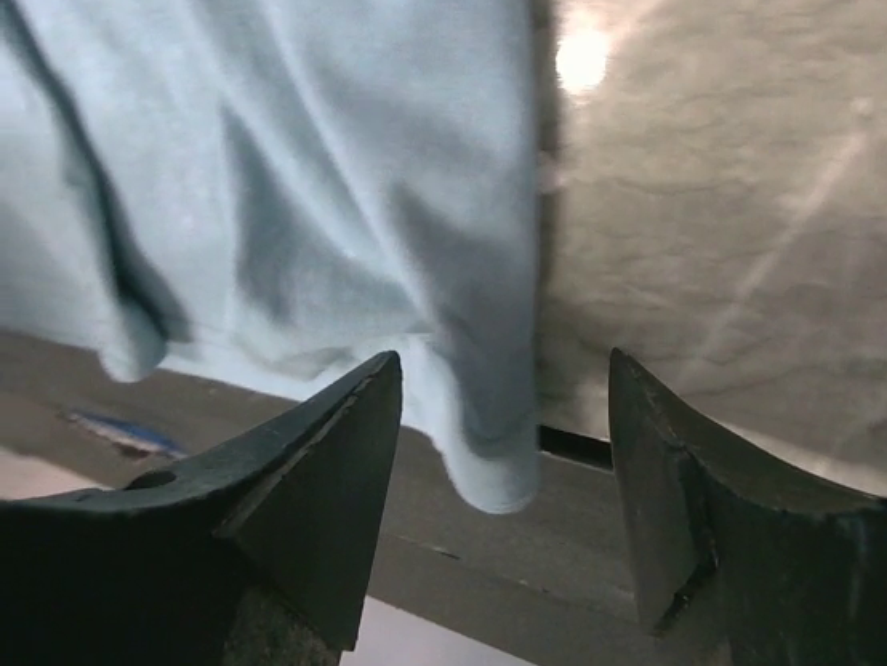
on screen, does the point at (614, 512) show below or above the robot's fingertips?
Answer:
The point at (614, 512) appears below the robot's fingertips in the picture.
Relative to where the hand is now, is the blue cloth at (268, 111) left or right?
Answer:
Pretty sure it's left.
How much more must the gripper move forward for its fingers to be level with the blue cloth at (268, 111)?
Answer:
Looks like 0.046 m.
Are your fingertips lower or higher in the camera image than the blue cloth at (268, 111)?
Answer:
In the camera image, the fingertips appear lower than the blue cloth at (268, 111).
